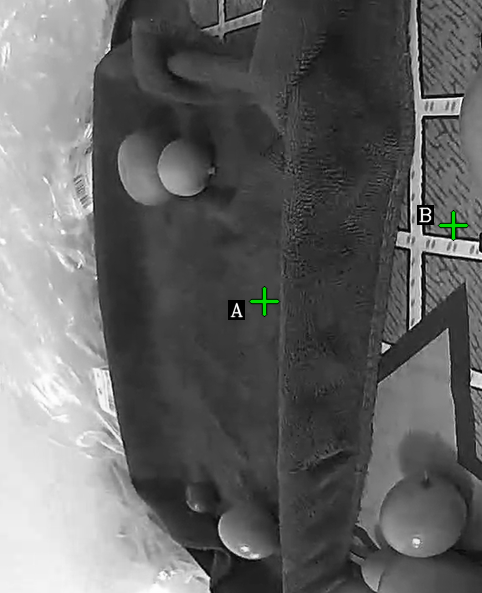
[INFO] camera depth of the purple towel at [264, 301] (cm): 22.8
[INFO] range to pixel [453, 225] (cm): 14.3
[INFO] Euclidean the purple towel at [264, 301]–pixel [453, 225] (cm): 10.3
